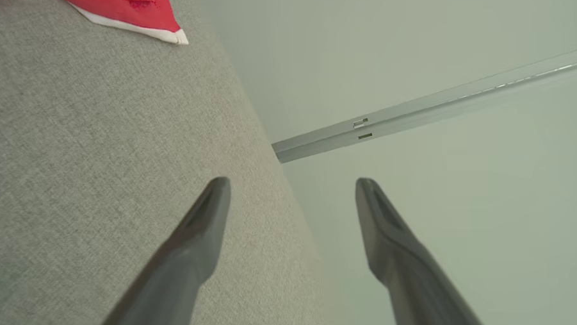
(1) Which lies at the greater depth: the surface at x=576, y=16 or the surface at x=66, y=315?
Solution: the surface at x=576, y=16
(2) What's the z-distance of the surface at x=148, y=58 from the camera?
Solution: 0.229 m
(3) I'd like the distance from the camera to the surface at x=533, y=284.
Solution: 0.954 m
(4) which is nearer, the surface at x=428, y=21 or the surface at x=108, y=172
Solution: the surface at x=108, y=172
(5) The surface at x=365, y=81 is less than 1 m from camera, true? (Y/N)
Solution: Y
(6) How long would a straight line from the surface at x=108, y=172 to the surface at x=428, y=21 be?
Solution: 0.667 m
